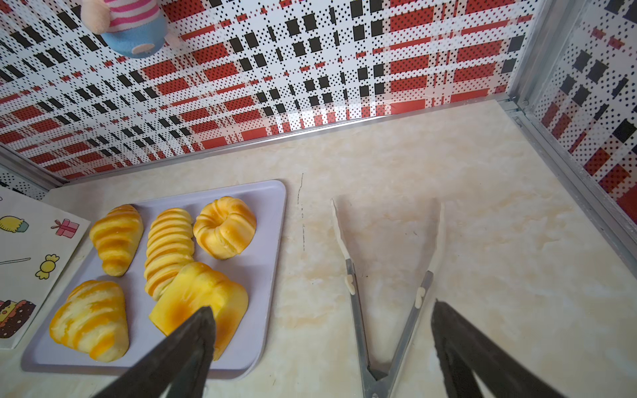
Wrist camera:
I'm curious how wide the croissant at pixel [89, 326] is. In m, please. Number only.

0.093

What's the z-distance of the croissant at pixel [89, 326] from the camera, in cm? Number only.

29.5

